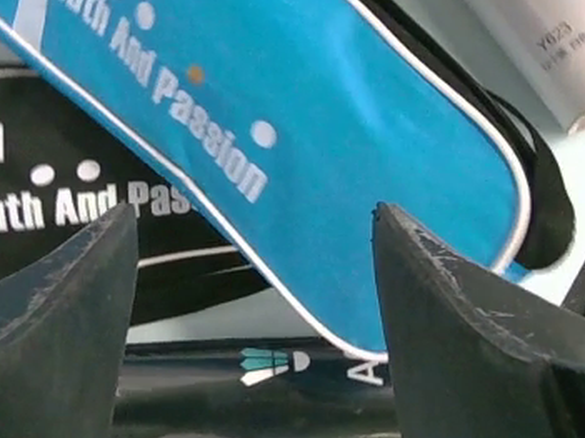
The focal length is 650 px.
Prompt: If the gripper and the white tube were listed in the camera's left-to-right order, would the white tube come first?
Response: No.

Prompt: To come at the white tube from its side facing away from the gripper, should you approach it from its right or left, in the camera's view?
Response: Right.

